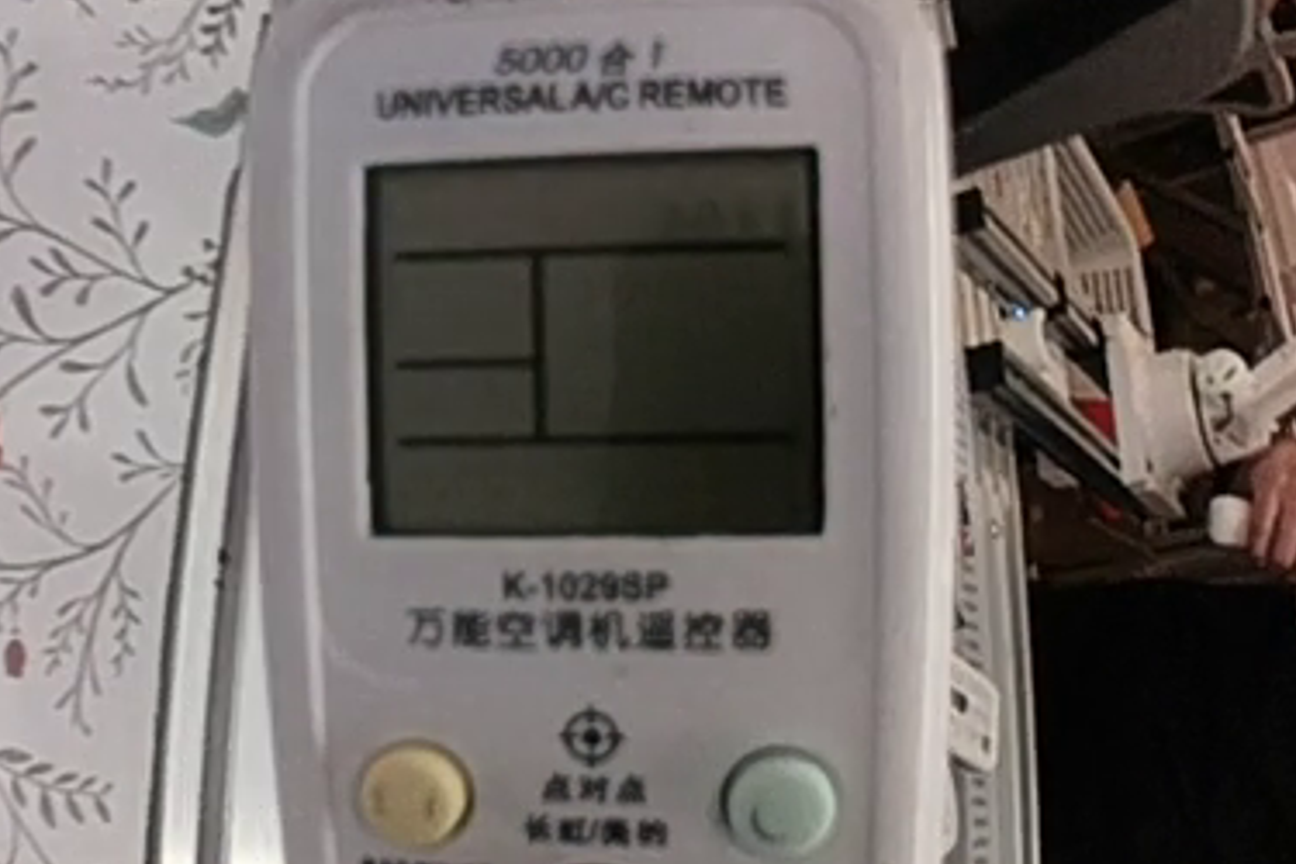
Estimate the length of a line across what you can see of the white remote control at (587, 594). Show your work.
Real size ≈ 4.4 cm
Edge pixels: (264, 594), (952, 594)
Size in the image = 952 - 264 = 688 px
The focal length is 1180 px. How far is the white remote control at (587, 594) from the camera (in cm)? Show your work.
Depth = focal length × real size / size in the image = 1180 × 4.4 / 688 = 7.5 cm
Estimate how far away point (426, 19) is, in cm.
6.9
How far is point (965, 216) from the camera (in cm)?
75.2
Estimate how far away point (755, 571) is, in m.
0.071
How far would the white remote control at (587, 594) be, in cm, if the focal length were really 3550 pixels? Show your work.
Depth = focal length × real size / size in the image = 3550 × 4.4 / 688 = 22.7 cm
